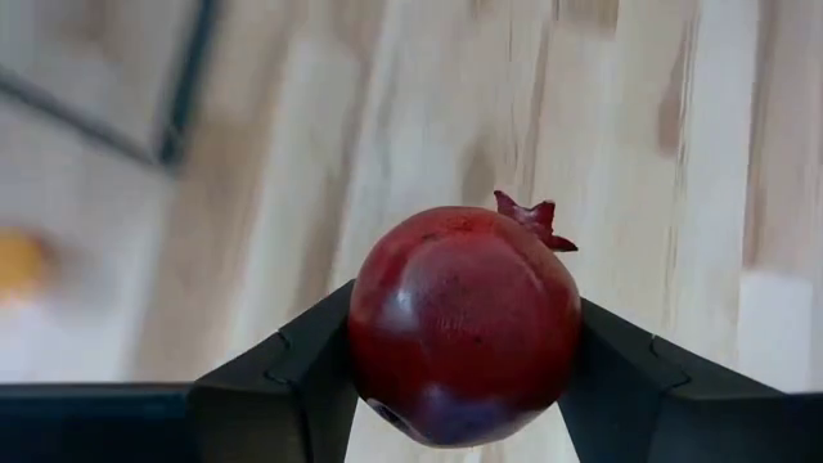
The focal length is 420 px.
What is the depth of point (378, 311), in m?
0.076
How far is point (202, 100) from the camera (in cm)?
21.1
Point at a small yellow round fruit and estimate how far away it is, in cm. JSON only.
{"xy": [23, 259], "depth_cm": 18.1}
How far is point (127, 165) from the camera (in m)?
0.203
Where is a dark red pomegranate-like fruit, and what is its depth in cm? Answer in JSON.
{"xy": [464, 317], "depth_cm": 7.2}
